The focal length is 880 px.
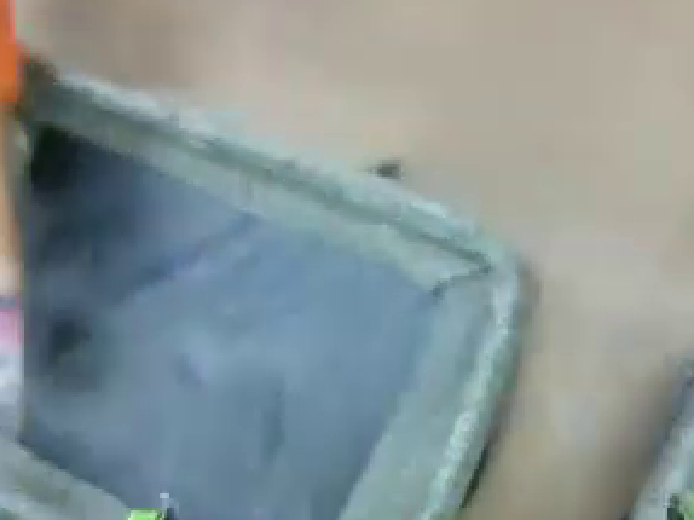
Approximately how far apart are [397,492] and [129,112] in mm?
198

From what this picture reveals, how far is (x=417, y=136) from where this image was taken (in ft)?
1.363

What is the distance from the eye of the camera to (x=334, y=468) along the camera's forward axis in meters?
0.399

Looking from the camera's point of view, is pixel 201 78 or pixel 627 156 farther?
pixel 201 78

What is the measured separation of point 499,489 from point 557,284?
0.099 metres

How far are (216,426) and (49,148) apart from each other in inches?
6.71

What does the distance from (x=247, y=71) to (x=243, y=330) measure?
130 millimetres

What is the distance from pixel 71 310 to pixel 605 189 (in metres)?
0.272

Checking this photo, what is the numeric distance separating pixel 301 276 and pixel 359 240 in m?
0.037

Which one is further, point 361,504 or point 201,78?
point 201,78

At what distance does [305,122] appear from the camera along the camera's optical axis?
0.428m

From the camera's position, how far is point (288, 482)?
0.405 meters

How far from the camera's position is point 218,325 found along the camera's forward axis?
0.420 metres

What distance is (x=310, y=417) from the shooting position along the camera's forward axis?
40.5 centimetres

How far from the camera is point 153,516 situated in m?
0.133

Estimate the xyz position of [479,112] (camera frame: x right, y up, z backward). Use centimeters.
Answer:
(6.3, 7.0, -41.0)

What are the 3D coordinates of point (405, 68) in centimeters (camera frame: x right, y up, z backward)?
(2.8, 9.3, -42.0)

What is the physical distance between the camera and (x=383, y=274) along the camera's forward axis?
15.77 inches

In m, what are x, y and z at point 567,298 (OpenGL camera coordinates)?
(0.100, -0.017, -0.393)

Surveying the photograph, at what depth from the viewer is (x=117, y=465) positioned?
426mm
